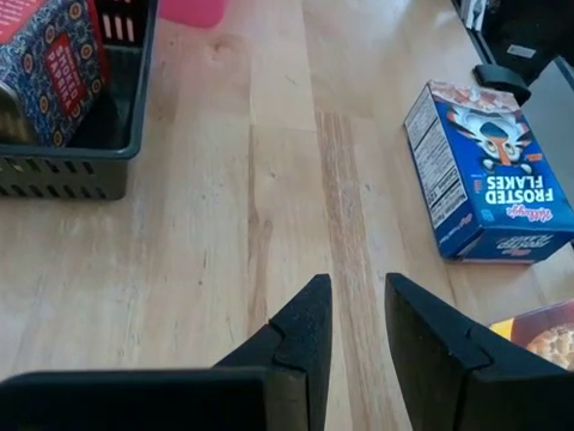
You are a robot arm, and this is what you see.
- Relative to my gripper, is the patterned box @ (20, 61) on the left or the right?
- Left.
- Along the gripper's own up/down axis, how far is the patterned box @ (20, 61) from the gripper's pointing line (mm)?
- Go 63 millimetres up.
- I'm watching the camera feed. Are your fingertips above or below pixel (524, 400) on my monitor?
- In the image, the fingertips are above pixel (524, 400).
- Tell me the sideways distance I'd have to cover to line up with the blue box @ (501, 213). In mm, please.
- 91 millimetres right to line up with the blue box @ (501, 213).
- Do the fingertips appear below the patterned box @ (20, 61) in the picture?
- Yes.
